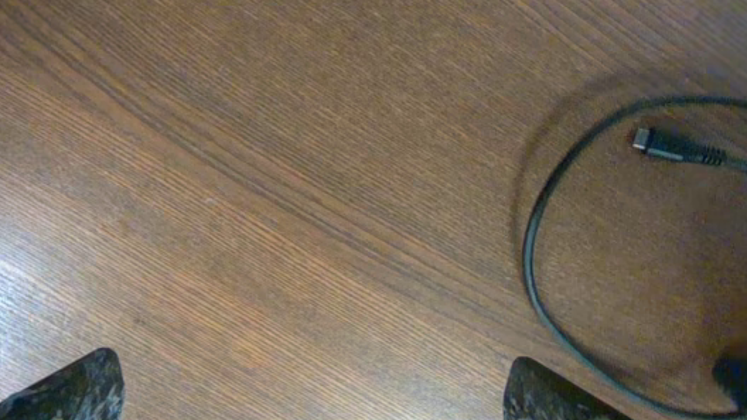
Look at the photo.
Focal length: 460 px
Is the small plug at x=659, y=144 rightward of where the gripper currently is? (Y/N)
Y

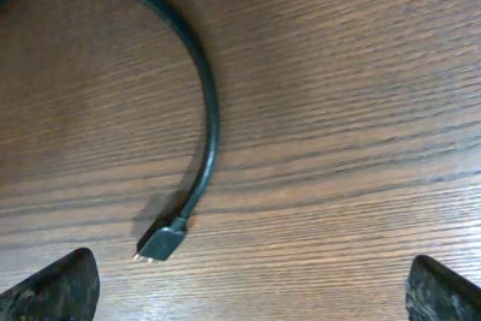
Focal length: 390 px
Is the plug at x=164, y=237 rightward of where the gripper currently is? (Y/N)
N

